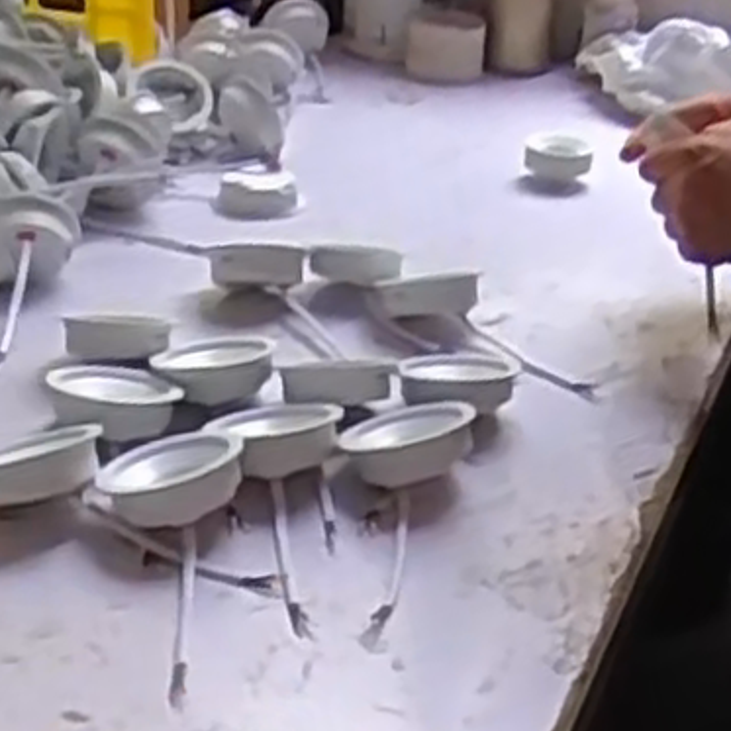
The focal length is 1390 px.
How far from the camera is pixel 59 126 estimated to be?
104.2 cm

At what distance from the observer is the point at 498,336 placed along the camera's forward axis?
0.918 metres

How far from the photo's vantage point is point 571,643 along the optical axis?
2.025 ft

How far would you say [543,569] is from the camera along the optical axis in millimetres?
671

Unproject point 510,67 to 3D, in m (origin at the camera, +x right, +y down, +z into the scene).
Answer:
(0.168, -0.344, 1.612)

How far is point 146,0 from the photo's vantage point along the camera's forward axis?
1.306m

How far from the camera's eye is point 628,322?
950 mm

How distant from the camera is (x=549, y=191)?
3.994ft

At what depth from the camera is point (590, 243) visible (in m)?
1.089

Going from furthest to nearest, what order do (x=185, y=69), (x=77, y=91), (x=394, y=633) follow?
(x=185, y=69)
(x=77, y=91)
(x=394, y=633)

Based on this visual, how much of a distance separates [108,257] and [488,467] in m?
0.384

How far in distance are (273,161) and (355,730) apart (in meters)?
0.706

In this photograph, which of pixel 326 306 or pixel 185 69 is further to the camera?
pixel 185 69

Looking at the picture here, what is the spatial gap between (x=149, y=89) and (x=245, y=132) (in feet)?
0.398

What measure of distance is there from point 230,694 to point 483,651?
0.372 feet

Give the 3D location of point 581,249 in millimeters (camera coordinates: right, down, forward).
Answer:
(167, -90, 1078)

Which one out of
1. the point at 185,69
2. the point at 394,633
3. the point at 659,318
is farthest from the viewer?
the point at 185,69

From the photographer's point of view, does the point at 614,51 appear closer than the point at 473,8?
Yes

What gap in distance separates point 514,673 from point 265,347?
30.3 centimetres

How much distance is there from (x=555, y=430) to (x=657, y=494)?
0.081m

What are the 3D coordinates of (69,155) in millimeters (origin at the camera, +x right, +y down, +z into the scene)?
(-225, -160, 1060)

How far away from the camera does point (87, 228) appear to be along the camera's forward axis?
107.9 cm

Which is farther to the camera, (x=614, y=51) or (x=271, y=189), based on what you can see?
(x=614, y=51)
